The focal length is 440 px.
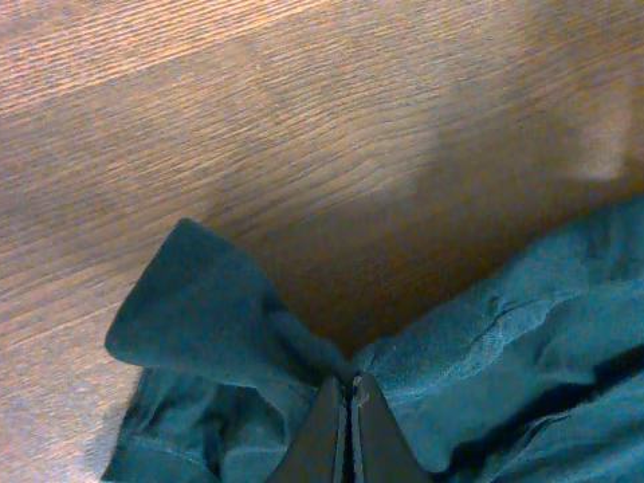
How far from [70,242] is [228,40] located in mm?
132

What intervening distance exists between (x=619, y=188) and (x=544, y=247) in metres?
0.081

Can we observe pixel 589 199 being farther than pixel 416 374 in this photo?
Yes

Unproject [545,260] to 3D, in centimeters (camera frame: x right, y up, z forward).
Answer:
(13.3, -1.2, 24.9)

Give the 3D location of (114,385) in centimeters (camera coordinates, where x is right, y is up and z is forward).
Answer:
(-10.6, -7.4, 23.1)

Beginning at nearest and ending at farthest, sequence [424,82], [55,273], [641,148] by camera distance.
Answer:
[55,273]
[424,82]
[641,148]

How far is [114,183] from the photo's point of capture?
229 mm

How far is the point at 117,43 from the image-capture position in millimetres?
228

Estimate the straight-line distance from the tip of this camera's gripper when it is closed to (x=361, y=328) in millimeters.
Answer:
157

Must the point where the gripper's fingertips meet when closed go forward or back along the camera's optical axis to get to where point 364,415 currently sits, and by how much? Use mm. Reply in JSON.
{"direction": "back", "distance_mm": 23}

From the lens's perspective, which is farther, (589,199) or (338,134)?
(589,199)

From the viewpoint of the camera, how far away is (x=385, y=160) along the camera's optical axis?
0.251 m

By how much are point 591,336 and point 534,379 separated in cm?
4.7

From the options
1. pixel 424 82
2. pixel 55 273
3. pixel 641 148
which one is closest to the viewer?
pixel 55 273

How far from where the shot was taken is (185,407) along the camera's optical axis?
230mm

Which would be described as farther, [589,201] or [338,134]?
[589,201]

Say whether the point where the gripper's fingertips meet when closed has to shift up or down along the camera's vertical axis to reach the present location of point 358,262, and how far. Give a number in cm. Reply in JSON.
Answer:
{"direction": "up", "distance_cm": 2.2}

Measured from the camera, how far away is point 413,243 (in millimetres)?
254

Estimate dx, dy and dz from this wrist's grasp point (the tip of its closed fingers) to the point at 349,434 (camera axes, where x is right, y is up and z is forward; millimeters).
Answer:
(-1, 0, -18)

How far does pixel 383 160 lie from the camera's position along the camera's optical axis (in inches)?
9.87

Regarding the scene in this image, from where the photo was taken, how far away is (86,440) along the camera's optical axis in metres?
0.229

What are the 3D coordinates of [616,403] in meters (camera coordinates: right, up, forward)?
(0.190, -0.105, 0.265)

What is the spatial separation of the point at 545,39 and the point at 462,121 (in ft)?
0.264

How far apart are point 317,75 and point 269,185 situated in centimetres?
6.8

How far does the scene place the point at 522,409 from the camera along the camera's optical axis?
260 mm

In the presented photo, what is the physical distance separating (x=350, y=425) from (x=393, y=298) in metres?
0.180

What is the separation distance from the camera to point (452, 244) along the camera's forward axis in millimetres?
258
